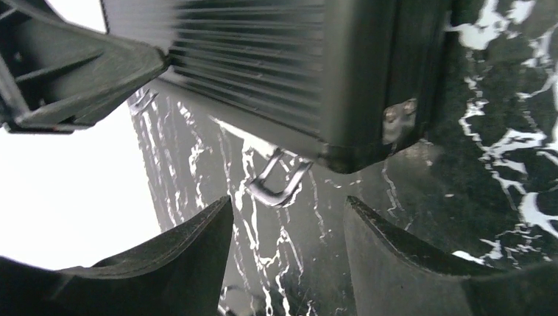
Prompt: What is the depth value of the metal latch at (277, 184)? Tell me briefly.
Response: Approximately 10.3 in.

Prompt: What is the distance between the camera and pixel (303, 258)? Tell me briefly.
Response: Maybe 10.2 in.

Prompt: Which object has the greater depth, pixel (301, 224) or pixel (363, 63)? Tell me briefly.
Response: Pixel (301, 224) sits farther back.

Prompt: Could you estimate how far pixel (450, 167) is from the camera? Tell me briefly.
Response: Its depth is about 5.6 in.

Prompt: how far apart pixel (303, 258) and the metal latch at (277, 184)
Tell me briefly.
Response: Just about 2.6 in.

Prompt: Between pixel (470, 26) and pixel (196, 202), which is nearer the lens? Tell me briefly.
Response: Pixel (470, 26).

